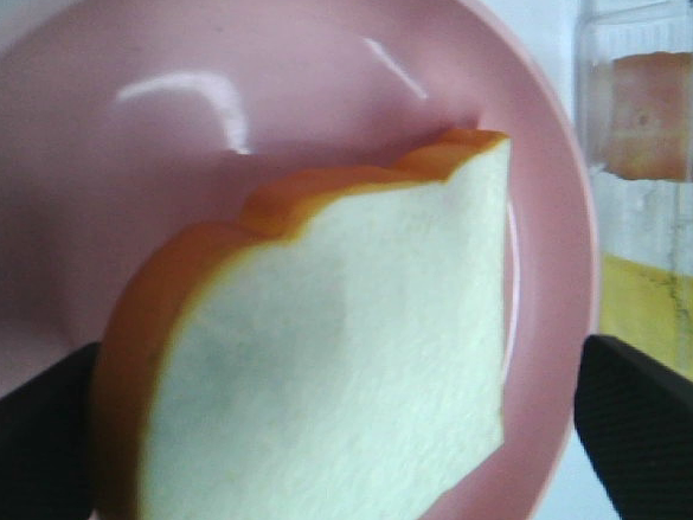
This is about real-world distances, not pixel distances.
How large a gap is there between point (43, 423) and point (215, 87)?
8.0 cm

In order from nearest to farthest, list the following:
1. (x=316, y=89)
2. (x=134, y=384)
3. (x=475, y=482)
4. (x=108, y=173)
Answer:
(x=134, y=384) < (x=108, y=173) < (x=316, y=89) < (x=475, y=482)

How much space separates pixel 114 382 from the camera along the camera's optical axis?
0.310 ft

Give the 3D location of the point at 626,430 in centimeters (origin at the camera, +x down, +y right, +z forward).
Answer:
(3.0, 4.9, 10.5)

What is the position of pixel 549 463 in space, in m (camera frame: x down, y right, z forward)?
(0.072, 0.072, 0.213)

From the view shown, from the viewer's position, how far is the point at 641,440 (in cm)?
10.0

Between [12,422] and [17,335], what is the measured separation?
0.147ft

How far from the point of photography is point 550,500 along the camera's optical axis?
0.898 ft

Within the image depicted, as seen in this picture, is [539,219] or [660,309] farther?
[660,309]

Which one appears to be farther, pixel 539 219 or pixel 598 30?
pixel 598 30

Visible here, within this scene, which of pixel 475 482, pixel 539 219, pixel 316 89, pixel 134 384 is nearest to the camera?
pixel 134 384

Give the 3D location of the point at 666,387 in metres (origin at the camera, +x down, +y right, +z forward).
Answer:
(0.020, 0.051, 0.096)

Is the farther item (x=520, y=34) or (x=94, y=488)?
(x=520, y=34)

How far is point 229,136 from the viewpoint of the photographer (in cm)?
14.2

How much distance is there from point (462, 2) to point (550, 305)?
11.4cm

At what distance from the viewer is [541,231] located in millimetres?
199

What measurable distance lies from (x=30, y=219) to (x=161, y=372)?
2.23 inches

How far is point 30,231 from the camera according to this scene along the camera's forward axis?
122mm

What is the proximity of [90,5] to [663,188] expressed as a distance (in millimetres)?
190

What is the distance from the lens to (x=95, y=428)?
10.1 centimetres

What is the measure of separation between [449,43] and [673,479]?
11.2cm

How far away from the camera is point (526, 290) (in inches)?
8.31

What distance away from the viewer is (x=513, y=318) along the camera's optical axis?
0.213 metres
